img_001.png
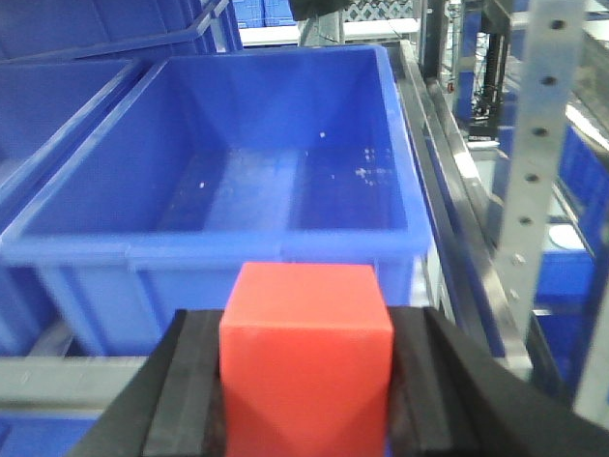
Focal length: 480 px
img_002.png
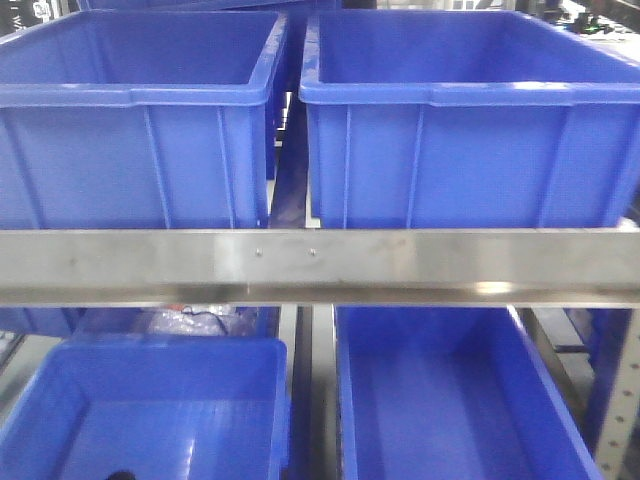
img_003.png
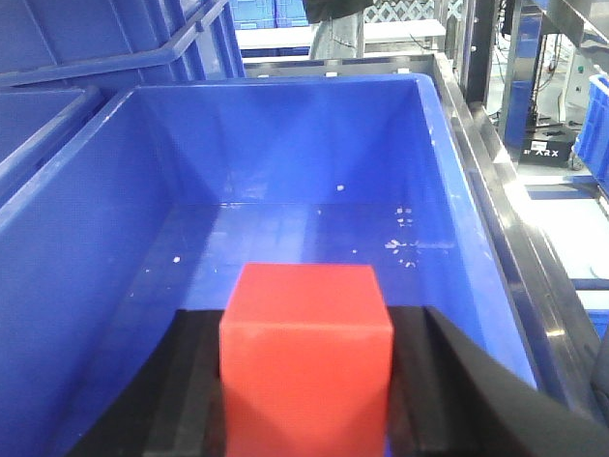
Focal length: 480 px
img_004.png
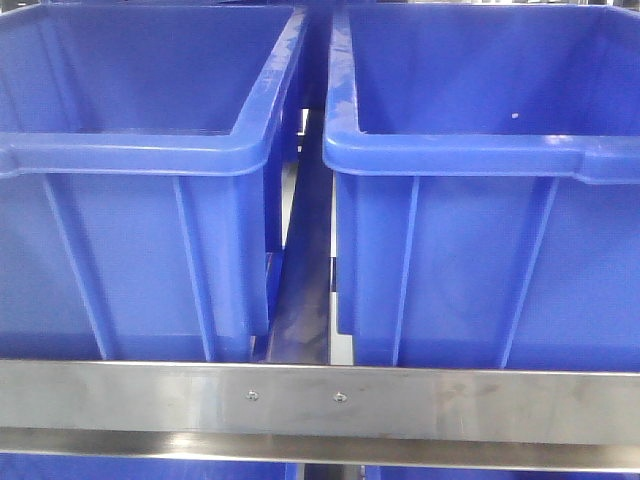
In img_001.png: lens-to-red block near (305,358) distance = 9.2 cm
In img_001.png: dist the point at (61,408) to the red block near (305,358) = 53.9 cm
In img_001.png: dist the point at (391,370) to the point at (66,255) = 35.6 cm
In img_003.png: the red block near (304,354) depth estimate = 9.5 cm
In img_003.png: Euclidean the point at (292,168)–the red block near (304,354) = 51.3 cm
